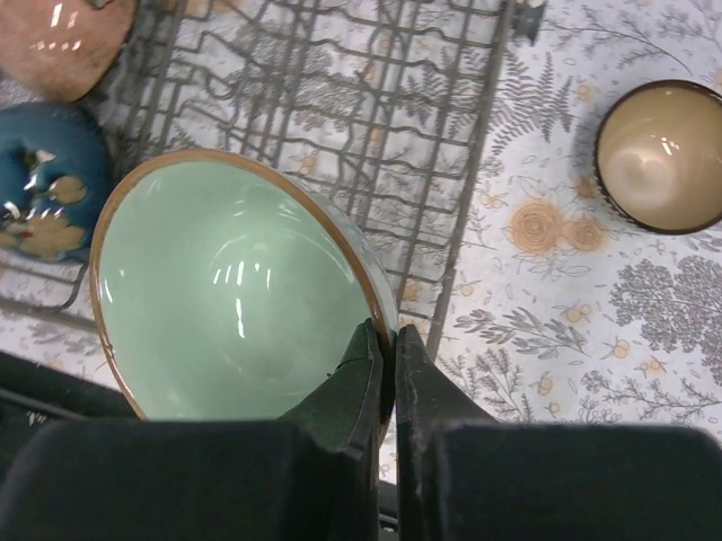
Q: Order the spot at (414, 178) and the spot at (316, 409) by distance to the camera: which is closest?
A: the spot at (316, 409)
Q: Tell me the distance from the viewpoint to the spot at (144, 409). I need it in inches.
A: about 7.4 inches
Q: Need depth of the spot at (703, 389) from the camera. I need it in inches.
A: about 14.6 inches
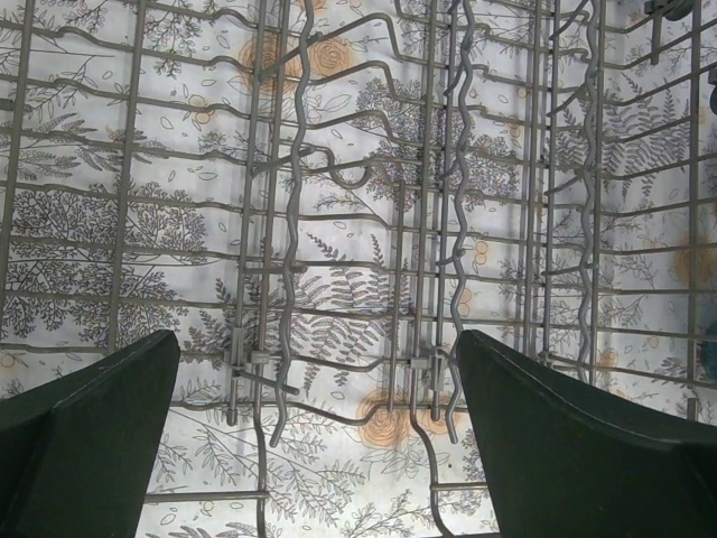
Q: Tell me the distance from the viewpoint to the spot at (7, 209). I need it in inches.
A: about 9.8 inches
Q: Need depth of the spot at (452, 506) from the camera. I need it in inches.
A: about 13.0 inches
